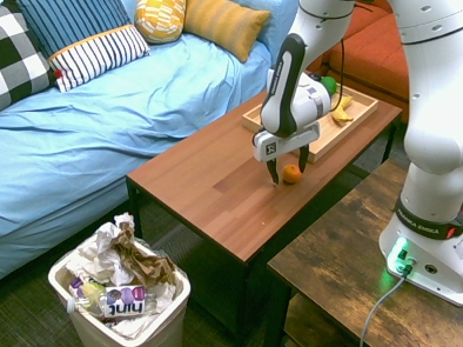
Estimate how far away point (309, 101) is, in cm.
107.9
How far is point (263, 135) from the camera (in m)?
1.220
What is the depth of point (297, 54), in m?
0.969
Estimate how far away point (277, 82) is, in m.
1.031
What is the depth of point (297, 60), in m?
0.973
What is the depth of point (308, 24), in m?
0.955
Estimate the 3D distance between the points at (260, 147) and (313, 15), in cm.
40.0
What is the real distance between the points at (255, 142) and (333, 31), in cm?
38.6
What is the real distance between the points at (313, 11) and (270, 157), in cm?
44.2
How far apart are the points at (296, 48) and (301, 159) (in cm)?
44.1
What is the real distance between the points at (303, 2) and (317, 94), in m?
0.234
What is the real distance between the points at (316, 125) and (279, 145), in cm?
12.1
